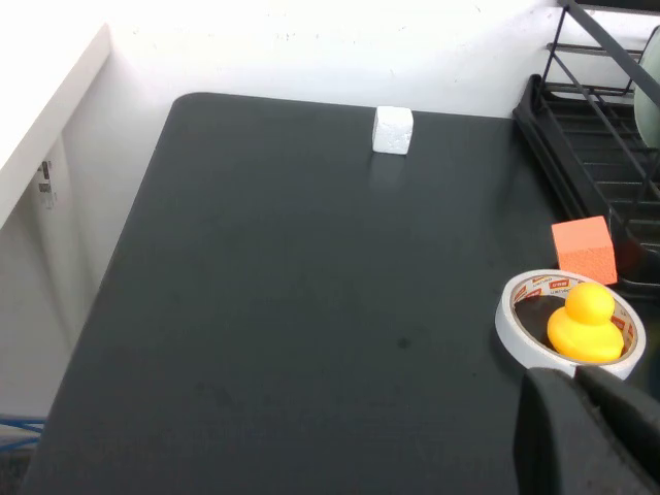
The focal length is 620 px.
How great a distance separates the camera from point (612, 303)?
417mm

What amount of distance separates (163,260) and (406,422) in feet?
0.69

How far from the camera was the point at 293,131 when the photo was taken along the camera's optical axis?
0.62 meters

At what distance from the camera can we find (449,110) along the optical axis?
71.1 centimetres

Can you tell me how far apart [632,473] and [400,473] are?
278 mm

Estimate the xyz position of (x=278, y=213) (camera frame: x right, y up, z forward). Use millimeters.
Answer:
(-39, 35, 514)

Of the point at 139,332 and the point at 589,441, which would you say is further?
the point at 139,332

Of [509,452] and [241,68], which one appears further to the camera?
[241,68]

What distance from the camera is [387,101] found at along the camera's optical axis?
2.302 feet

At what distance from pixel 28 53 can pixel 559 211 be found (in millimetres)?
527

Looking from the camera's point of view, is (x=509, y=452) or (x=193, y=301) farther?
(x=193, y=301)

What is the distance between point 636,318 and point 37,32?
2.044 feet

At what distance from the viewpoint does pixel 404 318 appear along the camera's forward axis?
1.421 ft

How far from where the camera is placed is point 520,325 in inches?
16.62

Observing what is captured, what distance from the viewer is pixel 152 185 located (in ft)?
1.74

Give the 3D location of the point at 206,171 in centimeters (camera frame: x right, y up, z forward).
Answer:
(-10.6, 7.5, 55.4)

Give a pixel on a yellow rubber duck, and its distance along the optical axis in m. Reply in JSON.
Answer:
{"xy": [586, 321], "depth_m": 0.415}

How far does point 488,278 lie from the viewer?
0.47 metres
